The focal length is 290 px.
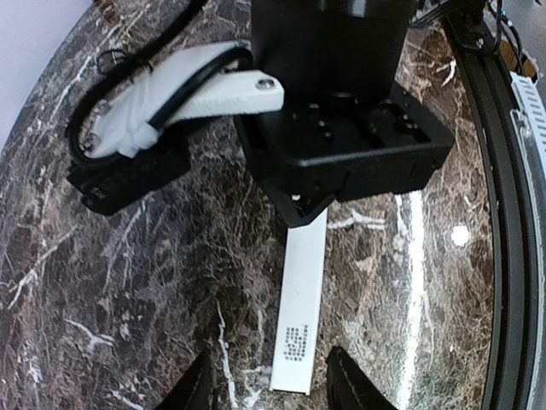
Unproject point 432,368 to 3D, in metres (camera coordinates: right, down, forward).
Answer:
(0.135, 0.132, 0.186)

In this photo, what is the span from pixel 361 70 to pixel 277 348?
0.181m

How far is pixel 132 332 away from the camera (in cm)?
23.3

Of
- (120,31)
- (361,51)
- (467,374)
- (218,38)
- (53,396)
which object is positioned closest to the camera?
(361,51)

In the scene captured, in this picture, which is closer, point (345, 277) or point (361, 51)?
point (361, 51)

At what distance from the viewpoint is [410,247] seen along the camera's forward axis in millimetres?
223

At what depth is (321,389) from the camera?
197mm

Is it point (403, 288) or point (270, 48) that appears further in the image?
point (403, 288)

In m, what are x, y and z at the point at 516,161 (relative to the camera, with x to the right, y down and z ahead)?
(0.265, -0.047, 0.228)

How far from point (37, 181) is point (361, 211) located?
40.6 cm

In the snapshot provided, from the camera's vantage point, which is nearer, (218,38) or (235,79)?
(235,79)

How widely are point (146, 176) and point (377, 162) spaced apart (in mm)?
80

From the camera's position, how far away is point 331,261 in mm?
231

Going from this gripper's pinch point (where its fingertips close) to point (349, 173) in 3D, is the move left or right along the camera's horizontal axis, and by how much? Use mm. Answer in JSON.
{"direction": "right", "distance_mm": 21}

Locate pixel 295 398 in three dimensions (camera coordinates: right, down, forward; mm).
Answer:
(24, 152, 197)

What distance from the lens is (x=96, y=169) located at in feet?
0.292

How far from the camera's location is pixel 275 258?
0.238 meters

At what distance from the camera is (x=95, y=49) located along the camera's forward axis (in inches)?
15.75

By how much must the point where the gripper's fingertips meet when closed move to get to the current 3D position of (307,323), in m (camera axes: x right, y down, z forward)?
(0.027, 0.028, 0.101)

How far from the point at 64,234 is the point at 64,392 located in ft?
0.588

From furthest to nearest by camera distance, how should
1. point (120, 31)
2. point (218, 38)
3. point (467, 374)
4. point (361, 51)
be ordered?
point (120, 31) > point (218, 38) > point (467, 374) > point (361, 51)

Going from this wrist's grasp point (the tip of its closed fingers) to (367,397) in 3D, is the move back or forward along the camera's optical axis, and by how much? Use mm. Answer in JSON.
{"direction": "back", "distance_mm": 33}

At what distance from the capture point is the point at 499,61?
0.891 feet

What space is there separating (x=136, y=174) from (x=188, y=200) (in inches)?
6.71

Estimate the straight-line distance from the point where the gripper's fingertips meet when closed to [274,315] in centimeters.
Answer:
13.5

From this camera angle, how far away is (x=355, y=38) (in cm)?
7.3

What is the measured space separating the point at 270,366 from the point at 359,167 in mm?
191
